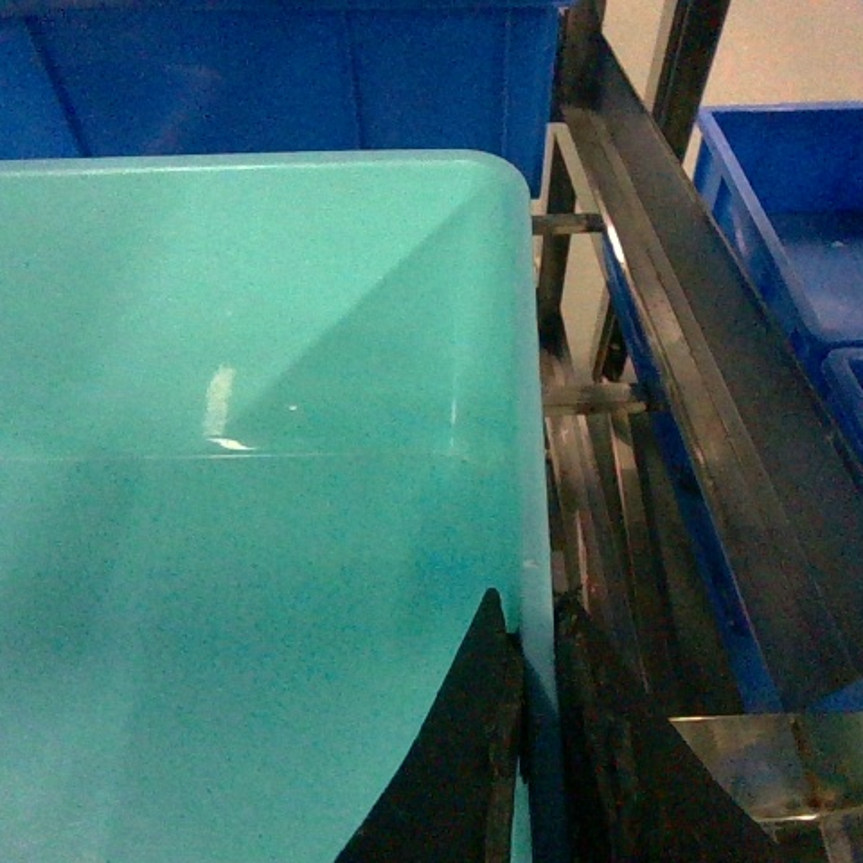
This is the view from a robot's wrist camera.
Is the bin near column 211, row 459 rightward of where the gripper currently is? Yes or no?
No.
How much approach distance remains between the fingertips and the bin near column 211, row 459, in cm?
11.0
